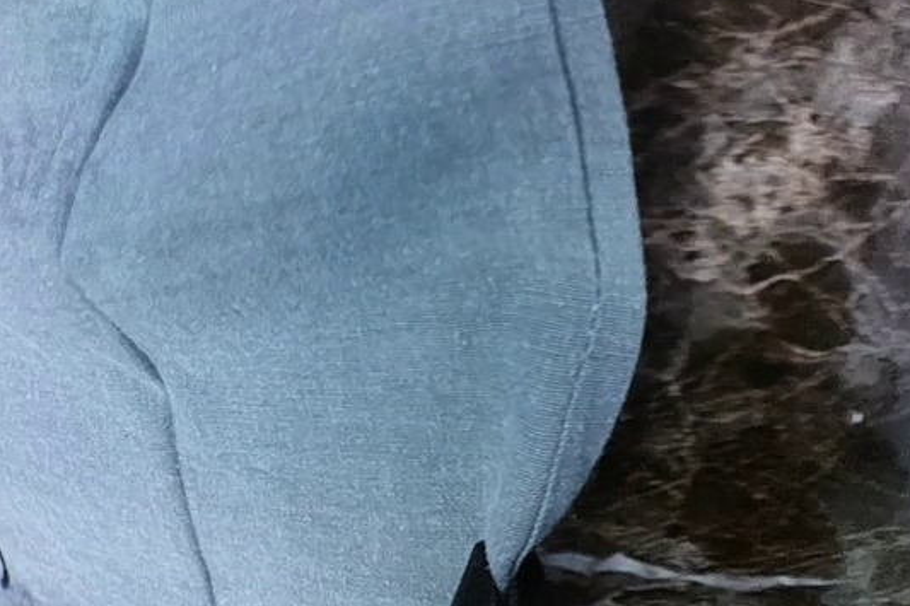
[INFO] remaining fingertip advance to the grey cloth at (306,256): 1.8 cm
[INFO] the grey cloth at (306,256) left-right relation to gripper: left
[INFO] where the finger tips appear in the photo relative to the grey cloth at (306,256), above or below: below
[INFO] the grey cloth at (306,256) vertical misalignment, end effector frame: up: 5.0 cm
